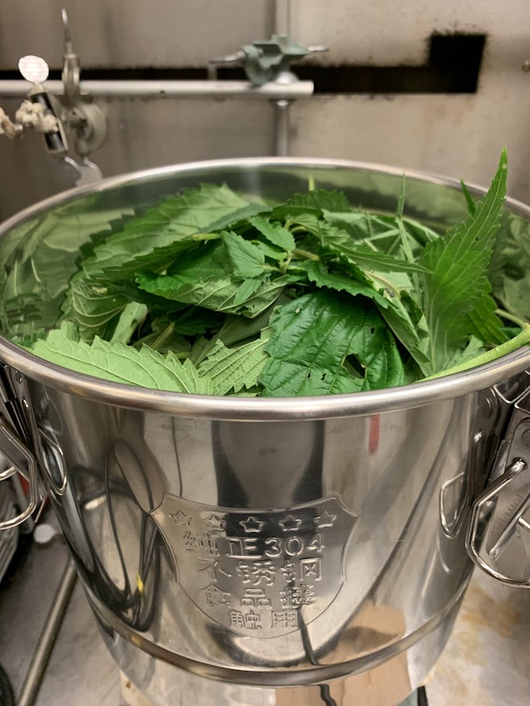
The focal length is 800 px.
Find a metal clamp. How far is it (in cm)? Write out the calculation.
Position in the image: (269, 58)
Opposite edges: (210, 62), (327, 50)
Size in the image = sqrt((327 - 210)**2 + (62 - 50)**2) = 118 px
Actual size ~ 12.0 cm
Depth = focal length * actual size / size in the image = 800 * 12.0 / 118 = 81.4 cm
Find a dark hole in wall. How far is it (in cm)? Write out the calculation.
Position in the image: (426, 78)
Opposite edges: (301, 78), (481, 62)
Size in the image = sqrt((481 - 301)**2 + (78 - 62)**2) = 181 px
Actual size ~ 19.5 cm
Depth = focal length * actual size / size in the image = 800 * 19.5 / 181 = 86.2 cm
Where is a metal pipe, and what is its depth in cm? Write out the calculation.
Position in the image: (282, 127)
Opposite edges: (282, 100), (282, 156)
Size in the image = 156 - 100 = 56 px
Actual size ~ 6.3 cm
Depth = focal length * actual size / size in the image = 800 * 6.3 / 56 = 90.0 cm
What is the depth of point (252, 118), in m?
0.92
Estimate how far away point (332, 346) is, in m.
0.60
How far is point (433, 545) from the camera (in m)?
0.61
